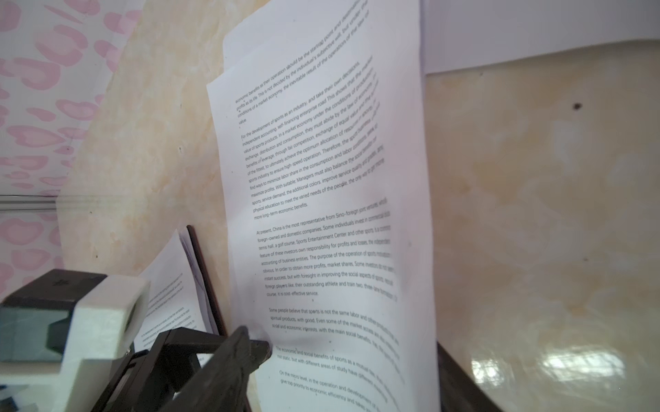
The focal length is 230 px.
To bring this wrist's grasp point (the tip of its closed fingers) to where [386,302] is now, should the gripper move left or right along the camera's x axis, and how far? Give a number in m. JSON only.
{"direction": "right", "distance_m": 0.038}

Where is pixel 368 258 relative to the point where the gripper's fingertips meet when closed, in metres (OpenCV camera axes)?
(0.027, -0.019, 0.057)

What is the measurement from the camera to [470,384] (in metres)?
0.063

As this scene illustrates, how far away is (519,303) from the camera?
0.366 feet

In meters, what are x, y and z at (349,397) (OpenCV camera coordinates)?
(0.015, 0.126, 0.162)

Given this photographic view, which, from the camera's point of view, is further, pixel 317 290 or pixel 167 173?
pixel 167 173

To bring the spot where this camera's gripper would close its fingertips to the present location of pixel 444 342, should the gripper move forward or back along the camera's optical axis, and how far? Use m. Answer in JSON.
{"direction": "forward", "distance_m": 0.035}

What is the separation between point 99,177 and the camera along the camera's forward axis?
43.1 centimetres

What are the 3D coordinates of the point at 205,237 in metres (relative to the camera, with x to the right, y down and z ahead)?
(-0.134, 0.031, 0.251)

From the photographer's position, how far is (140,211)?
33.7 cm

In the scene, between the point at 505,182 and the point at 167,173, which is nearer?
the point at 505,182

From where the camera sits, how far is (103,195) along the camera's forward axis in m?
0.420

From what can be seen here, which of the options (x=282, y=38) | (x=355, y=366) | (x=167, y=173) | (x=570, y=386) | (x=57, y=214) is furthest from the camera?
(x=57, y=214)

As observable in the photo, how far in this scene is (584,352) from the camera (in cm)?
10.0

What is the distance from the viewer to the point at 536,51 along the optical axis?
10.5cm

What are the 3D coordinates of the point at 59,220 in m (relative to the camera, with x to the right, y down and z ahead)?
(-0.716, 0.033, 0.610)

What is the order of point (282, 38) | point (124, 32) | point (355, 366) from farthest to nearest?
point (124, 32) > point (282, 38) > point (355, 366)

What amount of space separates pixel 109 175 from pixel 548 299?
578mm

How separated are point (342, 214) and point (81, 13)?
0.477 meters

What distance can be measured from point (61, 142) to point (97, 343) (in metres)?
0.651

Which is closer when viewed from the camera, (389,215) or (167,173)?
(389,215)

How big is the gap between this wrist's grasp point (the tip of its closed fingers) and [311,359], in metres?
0.105

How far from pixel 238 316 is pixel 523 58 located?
27.0 cm

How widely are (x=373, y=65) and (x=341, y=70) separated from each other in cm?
2.3

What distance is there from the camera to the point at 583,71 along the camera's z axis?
0.098 meters

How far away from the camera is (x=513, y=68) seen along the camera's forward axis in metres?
0.109
